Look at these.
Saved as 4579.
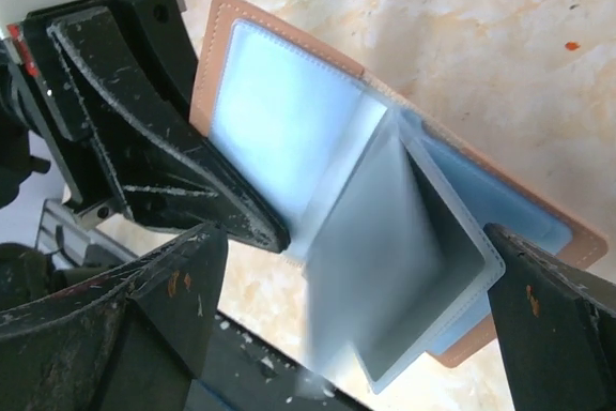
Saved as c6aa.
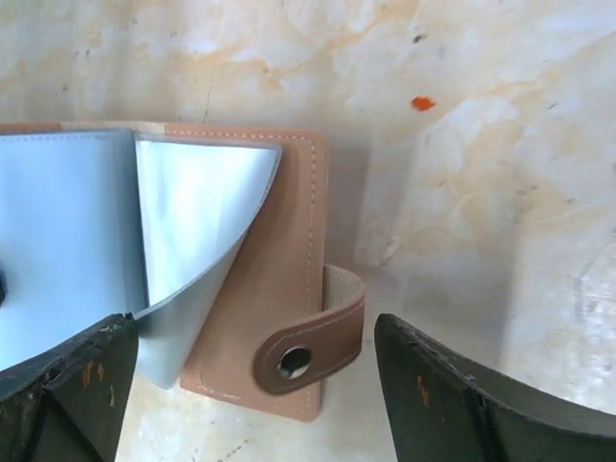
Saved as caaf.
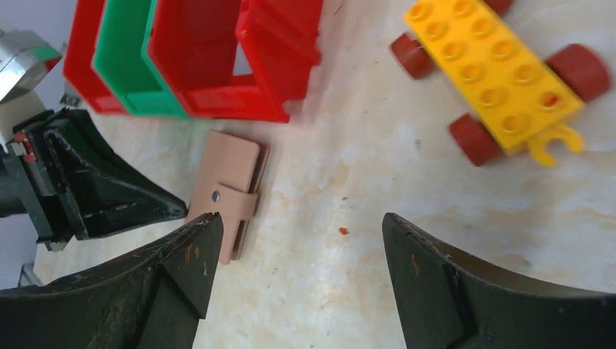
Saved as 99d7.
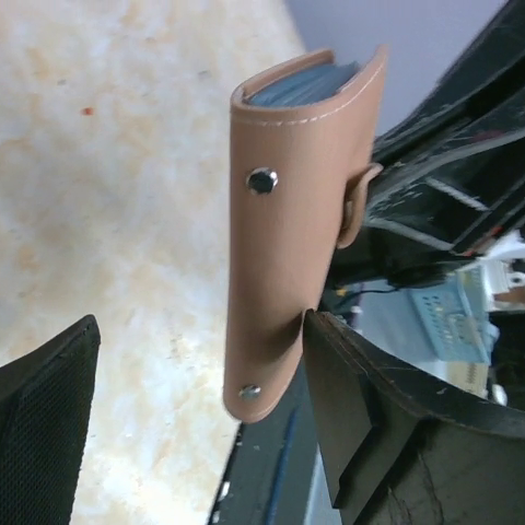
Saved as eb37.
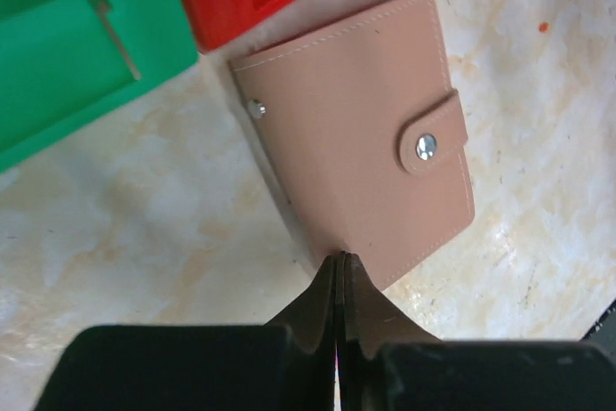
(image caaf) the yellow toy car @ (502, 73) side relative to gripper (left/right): right
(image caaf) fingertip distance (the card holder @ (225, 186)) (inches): 5.3
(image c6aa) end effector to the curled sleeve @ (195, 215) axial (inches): 1.1
